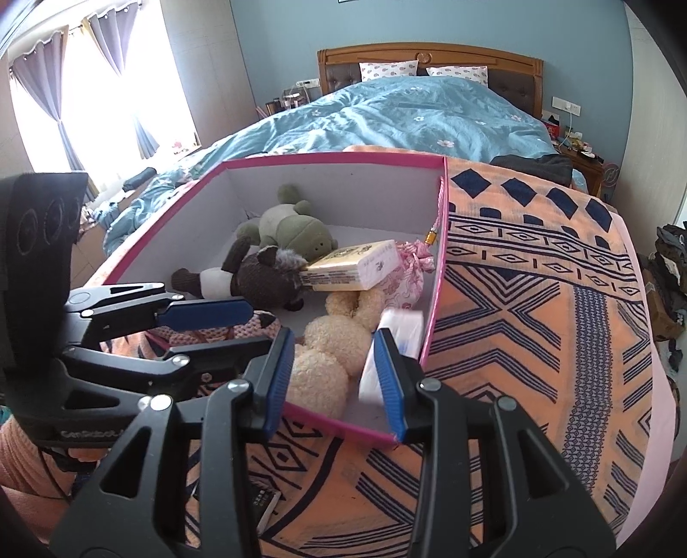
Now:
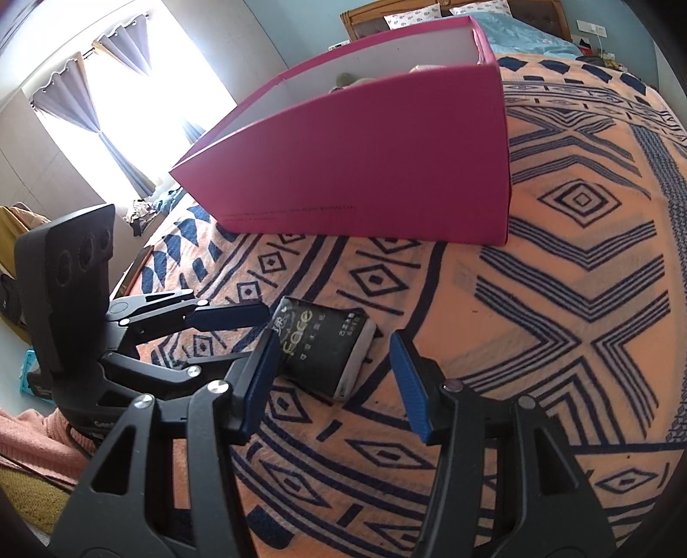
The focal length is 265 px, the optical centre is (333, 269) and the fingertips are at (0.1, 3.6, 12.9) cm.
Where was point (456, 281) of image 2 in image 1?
[344, 473]
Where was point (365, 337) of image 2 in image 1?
[273, 502]
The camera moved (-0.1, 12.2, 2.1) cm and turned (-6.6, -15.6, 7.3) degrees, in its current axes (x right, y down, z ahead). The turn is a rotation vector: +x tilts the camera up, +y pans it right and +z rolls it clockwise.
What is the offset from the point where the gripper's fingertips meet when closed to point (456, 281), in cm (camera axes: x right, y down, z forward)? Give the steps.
In image 1: (344, 473)
Lens distortion: too large to triangulate
Depth by eye ≈ 13.7 cm
Right of the camera ≈ 6.9 cm
Down from the camera ≈ 0.7 cm
Offset = (right, down, depth) - fingertips = (6.9, 0.7, 13.7) - (0.1, 3.6, 12.9) = (6.8, -2.9, 0.8) cm
Between the fingers? no
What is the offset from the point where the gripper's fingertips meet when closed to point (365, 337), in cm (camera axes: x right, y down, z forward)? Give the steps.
In image 1: (273, 502)
Lens distortion: too large to triangulate
Depth by eye ≈ 13.3 cm
Right of the camera = (x - centre x) × depth / focal length = (365 - 333) × 13.3 / 265 = 1.6 cm
Down from the camera = (y - centre y) × depth / focal length = (337 - 269) × 13.3 / 265 = 3.4 cm
Offset = (right, down, depth) - fingertips = (1.6, 3.4, 13.3) - (0.1, 3.6, 12.9) = (1.5, -0.2, 0.4) cm
Between the fingers? yes
